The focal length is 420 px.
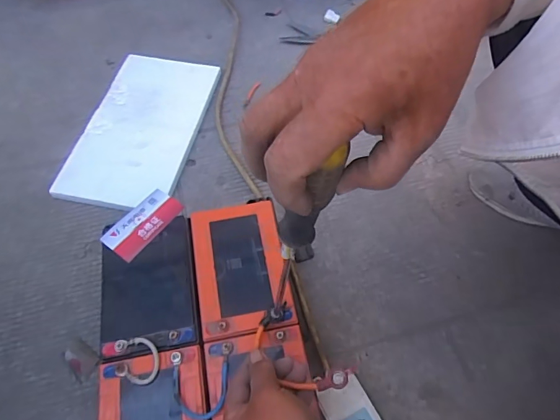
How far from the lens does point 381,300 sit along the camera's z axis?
56.0 cm

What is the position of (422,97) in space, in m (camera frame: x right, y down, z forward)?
(0.069, -0.054, 0.201)

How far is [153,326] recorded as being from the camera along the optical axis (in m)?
0.44

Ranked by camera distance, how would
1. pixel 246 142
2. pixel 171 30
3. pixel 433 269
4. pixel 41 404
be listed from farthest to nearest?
pixel 171 30, pixel 433 269, pixel 41 404, pixel 246 142

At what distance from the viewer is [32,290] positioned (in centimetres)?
56.8

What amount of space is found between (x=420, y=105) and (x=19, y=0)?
3.303 feet

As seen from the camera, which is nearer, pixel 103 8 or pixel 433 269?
pixel 433 269

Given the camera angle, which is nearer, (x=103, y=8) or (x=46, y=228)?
(x=46, y=228)

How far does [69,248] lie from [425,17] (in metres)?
0.57

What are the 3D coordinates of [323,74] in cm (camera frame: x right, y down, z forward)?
(2.0, -6.4, 19.7)

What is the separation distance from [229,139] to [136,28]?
0.36 m

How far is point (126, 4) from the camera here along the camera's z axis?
887 mm

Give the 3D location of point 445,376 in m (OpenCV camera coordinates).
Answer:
(0.205, 0.206, 0.516)

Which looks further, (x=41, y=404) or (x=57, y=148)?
(x=57, y=148)

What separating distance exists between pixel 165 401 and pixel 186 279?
0.411 feet

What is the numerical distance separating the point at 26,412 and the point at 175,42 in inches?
26.10

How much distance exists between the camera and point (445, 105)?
0.21m

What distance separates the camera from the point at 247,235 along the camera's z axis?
1.609 ft

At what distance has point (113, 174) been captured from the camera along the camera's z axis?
64.3 centimetres

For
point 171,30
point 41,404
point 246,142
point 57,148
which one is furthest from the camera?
point 171,30

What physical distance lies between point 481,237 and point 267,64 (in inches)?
19.44

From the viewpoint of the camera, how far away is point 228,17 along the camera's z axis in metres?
0.86

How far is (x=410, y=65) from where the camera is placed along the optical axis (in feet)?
0.63
